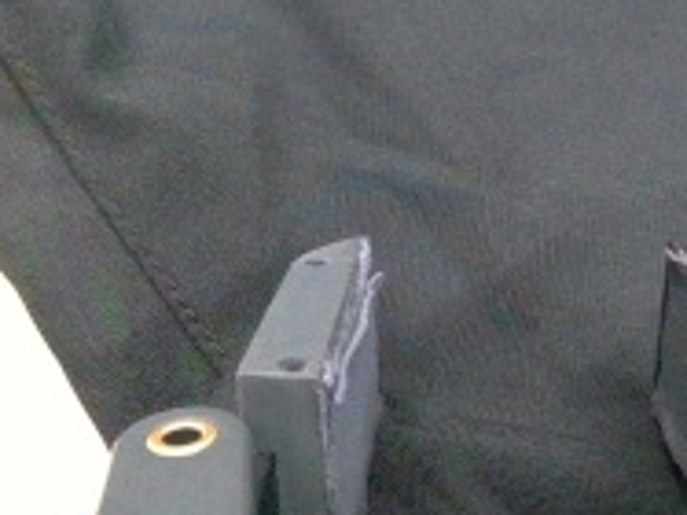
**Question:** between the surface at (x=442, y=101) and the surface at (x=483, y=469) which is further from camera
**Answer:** That would be the surface at (x=442, y=101).

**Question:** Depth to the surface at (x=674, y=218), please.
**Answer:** It's roughly 0.146 metres from the lens.

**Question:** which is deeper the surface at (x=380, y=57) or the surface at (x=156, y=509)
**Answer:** The more distant is the surface at (x=380, y=57).

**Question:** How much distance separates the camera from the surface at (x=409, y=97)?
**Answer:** The camera is 0.165 metres from the surface at (x=409, y=97).

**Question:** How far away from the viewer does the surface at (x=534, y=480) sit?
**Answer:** Estimated at 0.122 metres.

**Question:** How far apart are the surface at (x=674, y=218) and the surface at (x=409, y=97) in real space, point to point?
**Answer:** Straight line: 0.058 metres.

